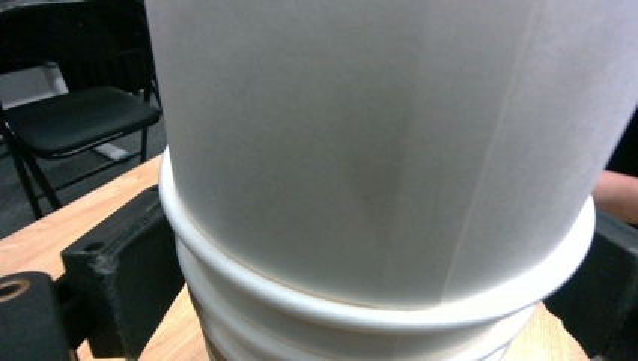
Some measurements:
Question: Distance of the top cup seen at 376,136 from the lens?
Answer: 35 millimetres

